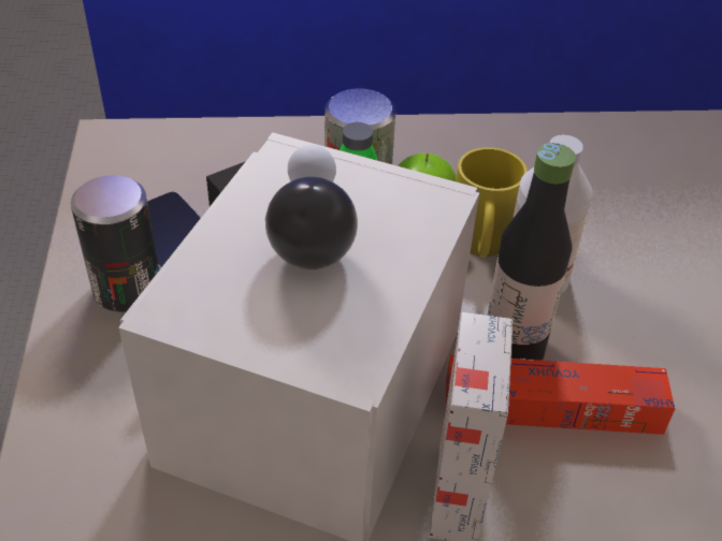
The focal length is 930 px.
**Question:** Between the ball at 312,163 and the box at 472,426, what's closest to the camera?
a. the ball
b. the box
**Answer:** b.

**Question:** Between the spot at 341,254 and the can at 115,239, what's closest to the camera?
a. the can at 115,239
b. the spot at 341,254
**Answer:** b.

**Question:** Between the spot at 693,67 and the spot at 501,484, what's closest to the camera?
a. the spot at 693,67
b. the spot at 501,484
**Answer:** b.

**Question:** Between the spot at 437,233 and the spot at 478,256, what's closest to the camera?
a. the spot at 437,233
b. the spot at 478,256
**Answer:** a.

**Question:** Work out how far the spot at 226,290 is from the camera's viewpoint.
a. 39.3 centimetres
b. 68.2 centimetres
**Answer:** b.

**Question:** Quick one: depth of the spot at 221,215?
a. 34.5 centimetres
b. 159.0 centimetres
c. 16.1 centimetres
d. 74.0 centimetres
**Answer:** d.

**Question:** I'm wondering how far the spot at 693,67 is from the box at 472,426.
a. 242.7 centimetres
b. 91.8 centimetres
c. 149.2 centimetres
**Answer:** b.

